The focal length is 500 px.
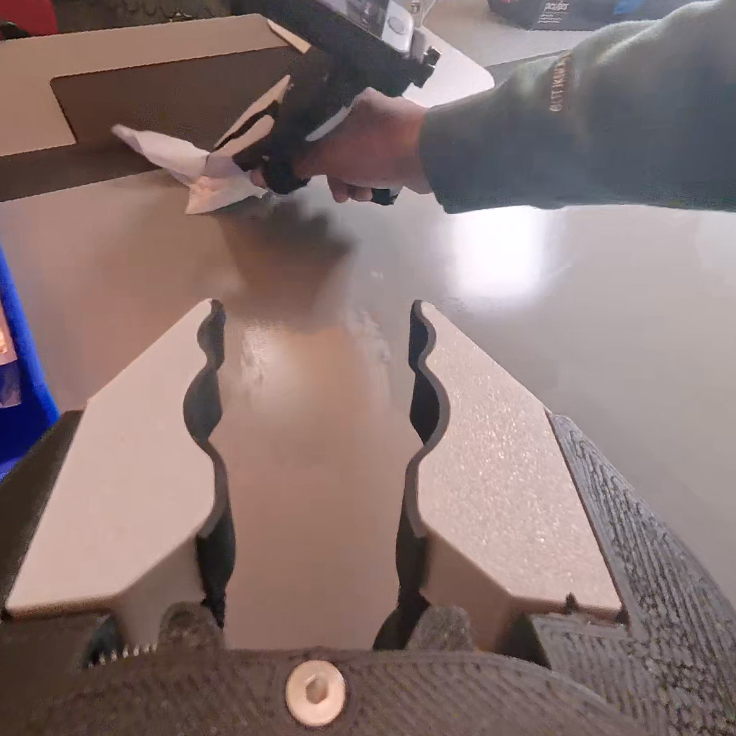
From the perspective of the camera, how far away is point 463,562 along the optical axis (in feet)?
0.227

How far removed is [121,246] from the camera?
0.345m

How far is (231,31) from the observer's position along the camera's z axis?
0.500 m

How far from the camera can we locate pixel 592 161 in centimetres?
25.7

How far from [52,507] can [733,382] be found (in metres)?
0.494

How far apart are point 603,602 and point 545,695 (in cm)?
1.8

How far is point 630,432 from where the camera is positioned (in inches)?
15.08

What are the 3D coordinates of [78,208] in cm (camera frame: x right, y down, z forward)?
(-22.0, -12.1, 35.1)

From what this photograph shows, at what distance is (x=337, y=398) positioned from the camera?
33.5cm

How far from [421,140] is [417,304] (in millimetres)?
211

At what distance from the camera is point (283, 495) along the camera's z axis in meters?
0.296

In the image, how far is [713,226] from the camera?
0.530 metres

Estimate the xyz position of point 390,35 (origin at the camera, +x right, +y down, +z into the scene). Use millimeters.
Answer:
(11, -185, 273)

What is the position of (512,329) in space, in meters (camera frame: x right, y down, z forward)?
(0.110, -0.031, 0.402)

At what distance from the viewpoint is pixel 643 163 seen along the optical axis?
246 mm
